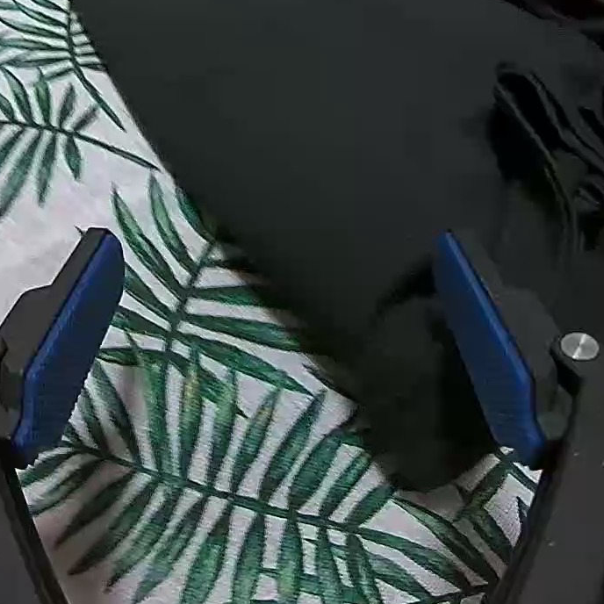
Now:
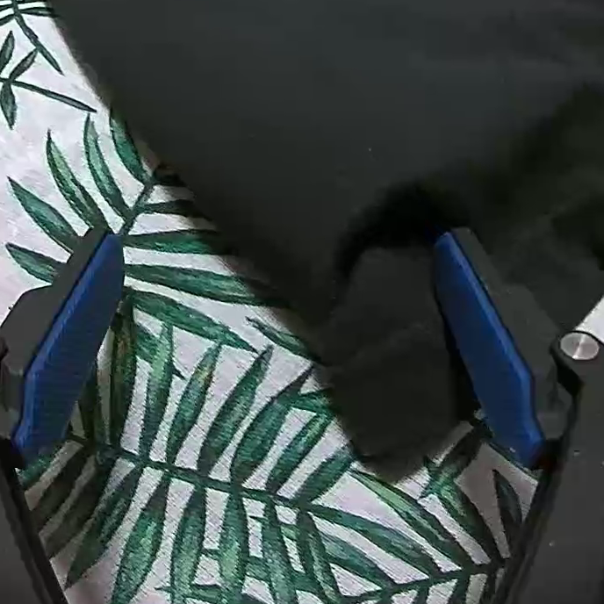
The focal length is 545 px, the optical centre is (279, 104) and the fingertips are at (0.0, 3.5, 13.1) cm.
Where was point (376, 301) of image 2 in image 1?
[406, 339]
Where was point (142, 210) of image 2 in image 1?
[206, 265]
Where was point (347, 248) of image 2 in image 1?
[388, 297]
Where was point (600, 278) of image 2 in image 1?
out of view
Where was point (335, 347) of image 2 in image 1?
[371, 383]
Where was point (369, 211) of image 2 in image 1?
[417, 271]
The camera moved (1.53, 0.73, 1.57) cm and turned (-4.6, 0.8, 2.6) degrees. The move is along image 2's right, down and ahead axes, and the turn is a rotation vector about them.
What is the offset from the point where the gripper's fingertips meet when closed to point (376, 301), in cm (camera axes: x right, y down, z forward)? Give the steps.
In image 1: (406, 339)
Lens distortion: too large to triangulate
Estimated depth ≈ 11.3 cm
Right of the camera ≈ 2.1 cm
Down from the camera ≈ 4.3 cm
From the fingertips = (right, down, depth) − fingertips = (2.1, 4.3, 11.3) − (0.0, 3.5, 13.1) = (2.1, 0.8, -1.8) cm
Between the fingers? maybe
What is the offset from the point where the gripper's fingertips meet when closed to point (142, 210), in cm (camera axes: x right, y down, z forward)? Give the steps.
In image 1: (206, 265)
Lens distortion: small
Without the rotation = (206, 265) rotated by (4.6, -0.8, -2.6) degrees = (206, 222)
Disparity in x = 206 − 142 = 64 px
Pixels from centre = 206 − 279 = -73 px
Depth = (focal length × move right − pixels from centre × move ahead) ÷ disparity = (545 × 1.53 − (-73) × 1.57) ÷ 64 = (833.85 − (-114.61)) ÷ 64 = 948.46 ÷ 64 = 14.8 cm
Right of the camera ≈ -3.9 cm
Down from the camera ≈ 3.0 cm
From the fingertips = (right, down, depth) − fingertips = (-3.9, 3.0, 14.8) − (0.0, 3.5, 13.1) = (-3.9, -0.5, 1.7) cm
Between the fingers? no
